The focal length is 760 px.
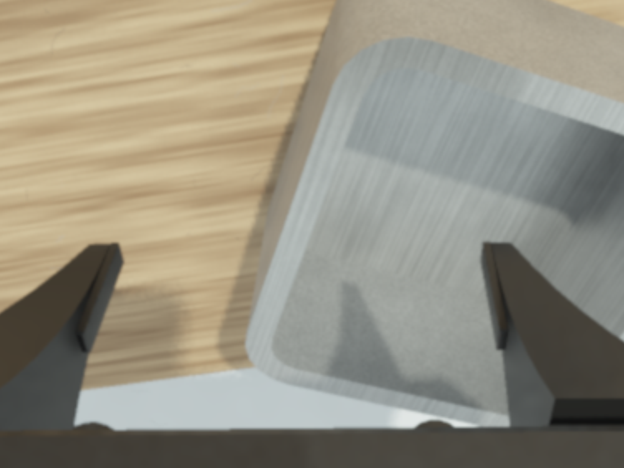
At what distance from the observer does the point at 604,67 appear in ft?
0.498

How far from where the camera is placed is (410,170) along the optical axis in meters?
0.205

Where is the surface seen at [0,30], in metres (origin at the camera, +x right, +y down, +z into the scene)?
(-0.075, -0.049, 0.191)

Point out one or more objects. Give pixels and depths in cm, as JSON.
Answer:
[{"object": "tray", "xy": [475, 183], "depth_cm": 20.7}]

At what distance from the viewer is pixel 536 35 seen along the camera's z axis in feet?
0.505

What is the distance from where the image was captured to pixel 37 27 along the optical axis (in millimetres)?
190

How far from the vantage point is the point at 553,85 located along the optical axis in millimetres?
138

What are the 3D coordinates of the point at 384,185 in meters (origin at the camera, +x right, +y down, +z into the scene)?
(0.020, -0.014, 0.209)

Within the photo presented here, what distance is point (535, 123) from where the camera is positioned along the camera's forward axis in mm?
194

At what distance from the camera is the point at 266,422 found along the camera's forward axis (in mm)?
279

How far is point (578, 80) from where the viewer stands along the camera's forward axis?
0.141 m
